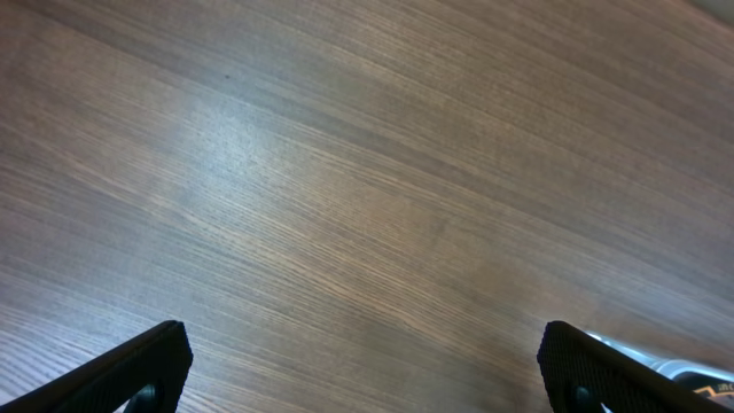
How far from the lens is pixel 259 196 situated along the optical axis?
1.017ft

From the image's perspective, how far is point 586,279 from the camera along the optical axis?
0.338 meters

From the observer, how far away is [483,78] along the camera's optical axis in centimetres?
32.8

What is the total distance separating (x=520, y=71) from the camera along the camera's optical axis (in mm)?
331

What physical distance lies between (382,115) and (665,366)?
0.349m

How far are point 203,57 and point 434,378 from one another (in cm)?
33.5

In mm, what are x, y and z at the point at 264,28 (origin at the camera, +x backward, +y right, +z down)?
(-310, -87, -150)

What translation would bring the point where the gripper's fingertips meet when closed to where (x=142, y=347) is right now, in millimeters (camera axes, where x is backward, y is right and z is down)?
(18, -46, -5)

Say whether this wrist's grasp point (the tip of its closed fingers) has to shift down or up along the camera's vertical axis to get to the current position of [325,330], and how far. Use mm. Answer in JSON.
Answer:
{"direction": "down", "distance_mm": 71}

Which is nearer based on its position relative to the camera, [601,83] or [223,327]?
[223,327]

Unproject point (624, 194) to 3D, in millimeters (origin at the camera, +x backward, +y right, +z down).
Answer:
(-341, 237, -12)

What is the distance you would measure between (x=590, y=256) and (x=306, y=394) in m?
0.280

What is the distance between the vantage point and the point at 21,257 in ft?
0.960

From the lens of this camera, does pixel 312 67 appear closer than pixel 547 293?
Yes

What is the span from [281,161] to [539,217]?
232 mm

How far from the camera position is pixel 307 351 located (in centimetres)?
31.4

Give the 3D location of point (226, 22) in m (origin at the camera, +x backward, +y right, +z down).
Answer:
(-0.307, -0.118, -0.154)

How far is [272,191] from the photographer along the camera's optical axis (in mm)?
311

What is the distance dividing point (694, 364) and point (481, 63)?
0.345 meters

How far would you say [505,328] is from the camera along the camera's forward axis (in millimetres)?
331

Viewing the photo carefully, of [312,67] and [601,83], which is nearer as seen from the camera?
[312,67]

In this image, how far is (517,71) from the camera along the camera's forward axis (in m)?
0.331

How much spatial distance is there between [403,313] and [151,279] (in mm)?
210

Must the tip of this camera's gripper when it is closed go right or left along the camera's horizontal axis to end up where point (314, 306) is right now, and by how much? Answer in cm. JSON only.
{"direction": "left", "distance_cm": 4.4}

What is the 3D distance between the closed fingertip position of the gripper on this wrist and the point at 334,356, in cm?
24.1
